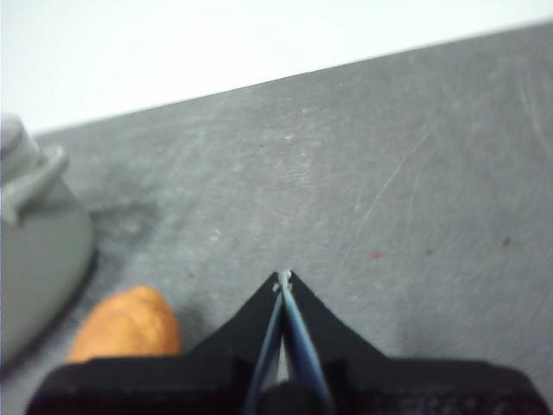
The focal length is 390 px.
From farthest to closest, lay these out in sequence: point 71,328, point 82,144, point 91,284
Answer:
point 82,144
point 91,284
point 71,328

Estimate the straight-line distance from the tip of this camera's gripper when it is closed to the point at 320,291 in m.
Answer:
0.16

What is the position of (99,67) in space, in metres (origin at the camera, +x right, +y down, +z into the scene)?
(-0.373, -0.283, 0.796)

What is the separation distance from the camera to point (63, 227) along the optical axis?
0.33 metres

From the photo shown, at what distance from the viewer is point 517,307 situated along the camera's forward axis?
0.24 metres

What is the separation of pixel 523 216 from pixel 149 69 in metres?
0.72

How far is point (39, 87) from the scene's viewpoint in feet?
2.74

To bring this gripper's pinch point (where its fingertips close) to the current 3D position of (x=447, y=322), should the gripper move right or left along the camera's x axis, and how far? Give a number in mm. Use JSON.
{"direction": "right", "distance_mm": 100}

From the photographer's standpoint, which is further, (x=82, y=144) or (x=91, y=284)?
(x=82, y=144)

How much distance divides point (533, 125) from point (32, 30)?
87.6 cm

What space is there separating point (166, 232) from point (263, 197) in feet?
0.35

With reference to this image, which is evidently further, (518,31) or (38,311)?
(518,31)

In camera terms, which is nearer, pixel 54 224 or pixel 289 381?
pixel 289 381

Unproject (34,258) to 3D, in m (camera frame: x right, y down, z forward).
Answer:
(-0.188, 0.040, 0.296)

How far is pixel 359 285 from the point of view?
28.1cm

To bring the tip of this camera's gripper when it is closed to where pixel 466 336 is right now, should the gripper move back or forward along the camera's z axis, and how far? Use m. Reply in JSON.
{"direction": "forward", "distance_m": 0.095}

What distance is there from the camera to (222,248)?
1.175ft

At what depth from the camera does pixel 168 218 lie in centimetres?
43.0

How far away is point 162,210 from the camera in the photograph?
44.6cm

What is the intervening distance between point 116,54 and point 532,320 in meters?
0.82

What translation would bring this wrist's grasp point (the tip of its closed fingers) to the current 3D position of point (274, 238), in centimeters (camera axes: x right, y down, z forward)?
(-0.8, 0.3, 21.8)

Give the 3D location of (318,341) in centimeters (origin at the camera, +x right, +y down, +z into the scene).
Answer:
(0.8, 2.9, 8.5)

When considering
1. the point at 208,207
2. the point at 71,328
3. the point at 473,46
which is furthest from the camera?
the point at 473,46

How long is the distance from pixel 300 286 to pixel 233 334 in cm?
3.4

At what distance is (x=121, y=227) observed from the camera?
43.8cm

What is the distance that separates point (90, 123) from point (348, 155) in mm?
649

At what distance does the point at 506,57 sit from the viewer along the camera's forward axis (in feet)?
1.82
